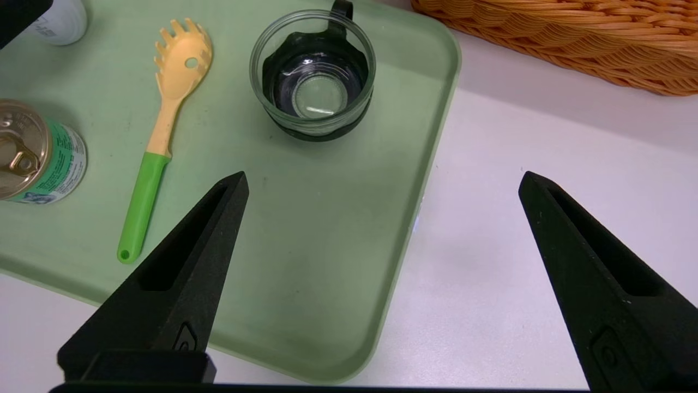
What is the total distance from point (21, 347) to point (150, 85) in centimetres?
20.0

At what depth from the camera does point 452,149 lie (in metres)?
0.26

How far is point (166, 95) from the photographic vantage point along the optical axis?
0.819ft

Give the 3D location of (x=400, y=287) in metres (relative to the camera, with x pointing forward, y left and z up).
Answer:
(0.244, -0.034, -0.061)

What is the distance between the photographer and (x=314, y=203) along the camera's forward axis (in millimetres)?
251

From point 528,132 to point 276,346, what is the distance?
236mm

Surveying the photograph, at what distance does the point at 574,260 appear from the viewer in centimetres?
8.5

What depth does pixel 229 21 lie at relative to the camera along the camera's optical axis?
272 mm

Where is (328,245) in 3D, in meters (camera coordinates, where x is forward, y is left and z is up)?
(0.246, 0.016, -0.033)

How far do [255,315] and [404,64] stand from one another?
0.693 ft

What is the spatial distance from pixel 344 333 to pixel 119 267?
0.16 m

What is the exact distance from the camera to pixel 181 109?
26.1cm

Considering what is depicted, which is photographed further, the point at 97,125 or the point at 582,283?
the point at 97,125

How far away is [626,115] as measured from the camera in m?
0.26

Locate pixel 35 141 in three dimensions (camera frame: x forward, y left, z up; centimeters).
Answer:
(22.2, 20.0, 3.7)

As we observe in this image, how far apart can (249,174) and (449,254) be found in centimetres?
15.2

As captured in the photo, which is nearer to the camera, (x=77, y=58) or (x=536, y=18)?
(x=536, y=18)

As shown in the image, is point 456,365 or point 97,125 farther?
point 97,125

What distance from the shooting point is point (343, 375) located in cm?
23.0

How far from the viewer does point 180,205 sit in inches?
9.85

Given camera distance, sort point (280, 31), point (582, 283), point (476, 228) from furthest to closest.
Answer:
point (476, 228) → point (280, 31) → point (582, 283)

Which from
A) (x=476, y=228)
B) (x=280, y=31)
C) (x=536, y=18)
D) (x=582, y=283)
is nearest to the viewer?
(x=582, y=283)

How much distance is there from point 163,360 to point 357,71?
218mm
